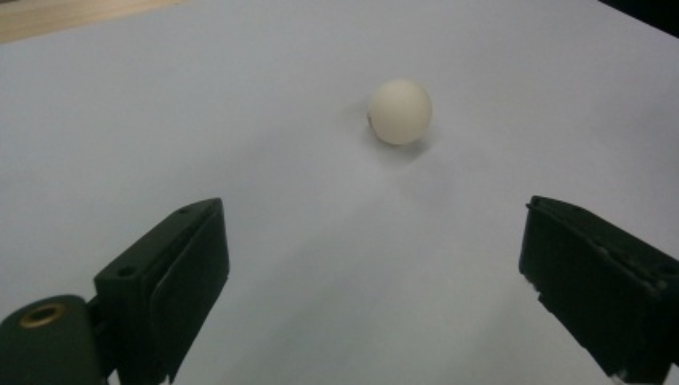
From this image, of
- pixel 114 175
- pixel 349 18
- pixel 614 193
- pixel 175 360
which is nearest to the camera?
pixel 175 360

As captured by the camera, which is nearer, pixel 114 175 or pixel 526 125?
pixel 114 175

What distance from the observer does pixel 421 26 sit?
318 mm

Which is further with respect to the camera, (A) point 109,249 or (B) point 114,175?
(B) point 114,175

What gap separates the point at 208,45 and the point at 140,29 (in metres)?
0.056

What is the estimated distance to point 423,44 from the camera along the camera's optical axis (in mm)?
302

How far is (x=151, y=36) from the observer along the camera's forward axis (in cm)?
26.7

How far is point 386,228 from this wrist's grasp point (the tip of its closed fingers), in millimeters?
81

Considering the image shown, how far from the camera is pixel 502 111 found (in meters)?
0.261

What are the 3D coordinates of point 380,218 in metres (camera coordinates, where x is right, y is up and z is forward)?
(0.023, -0.015, 0.195)

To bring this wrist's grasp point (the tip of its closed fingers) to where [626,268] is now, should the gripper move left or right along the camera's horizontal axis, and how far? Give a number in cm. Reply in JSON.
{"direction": "right", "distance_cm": 3.9}

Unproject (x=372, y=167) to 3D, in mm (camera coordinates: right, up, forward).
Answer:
(20, 16, 216)

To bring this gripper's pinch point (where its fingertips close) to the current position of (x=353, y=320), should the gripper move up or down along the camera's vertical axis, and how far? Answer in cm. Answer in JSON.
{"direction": "down", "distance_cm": 5.2}

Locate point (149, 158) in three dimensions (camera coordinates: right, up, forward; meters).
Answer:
(-0.111, 0.020, 0.202)

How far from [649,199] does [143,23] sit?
1.276 feet

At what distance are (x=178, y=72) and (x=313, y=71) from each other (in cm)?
9.6

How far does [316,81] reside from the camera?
0.258 m

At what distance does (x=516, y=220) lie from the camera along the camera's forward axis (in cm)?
20.5

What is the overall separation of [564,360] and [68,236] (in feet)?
0.808

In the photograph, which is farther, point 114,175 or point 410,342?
point 114,175

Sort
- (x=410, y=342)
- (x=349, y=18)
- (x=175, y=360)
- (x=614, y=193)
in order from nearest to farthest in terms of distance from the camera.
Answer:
(x=175, y=360), (x=410, y=342), (x=614, y=193), (x=349, y=18)

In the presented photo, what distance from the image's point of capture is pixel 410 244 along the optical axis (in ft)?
0.617

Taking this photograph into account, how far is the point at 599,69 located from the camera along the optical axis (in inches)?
12.17

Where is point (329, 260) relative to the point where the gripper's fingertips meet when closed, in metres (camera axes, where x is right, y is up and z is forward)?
(-0.015, -0.027, 0.064)

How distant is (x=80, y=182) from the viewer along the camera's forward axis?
0.188 metres

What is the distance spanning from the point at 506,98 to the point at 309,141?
16.2cm

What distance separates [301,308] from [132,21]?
26.5cm
